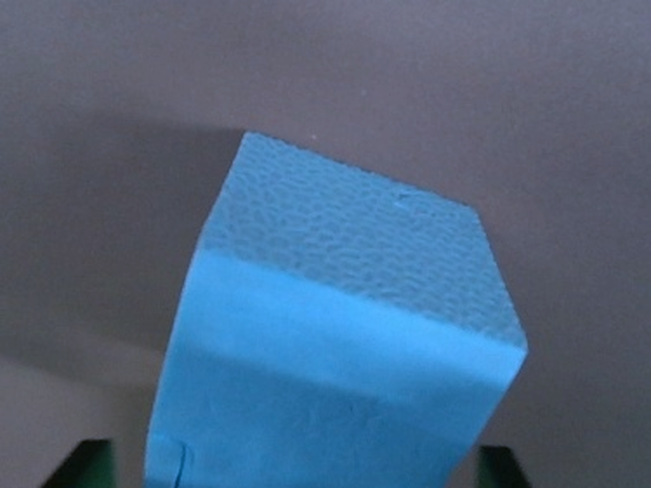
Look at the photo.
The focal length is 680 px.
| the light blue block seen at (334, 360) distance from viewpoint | 111 mm |
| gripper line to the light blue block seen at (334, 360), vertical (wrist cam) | up by 45 mm |
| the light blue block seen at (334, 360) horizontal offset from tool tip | right by 10 mm |
